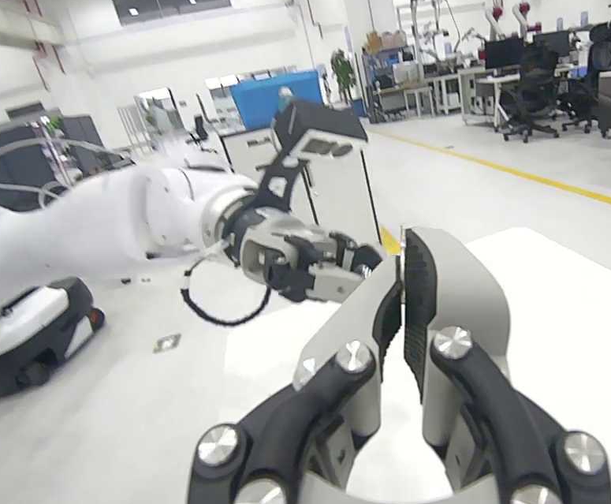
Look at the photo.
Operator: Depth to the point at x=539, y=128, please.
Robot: Approximately 4.29 m.
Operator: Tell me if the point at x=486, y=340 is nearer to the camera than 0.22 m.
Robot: Yes.
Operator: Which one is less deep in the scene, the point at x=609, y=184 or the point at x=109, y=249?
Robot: The point at x=109, y=249.
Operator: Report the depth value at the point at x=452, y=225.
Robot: Approximately 2.67 m.
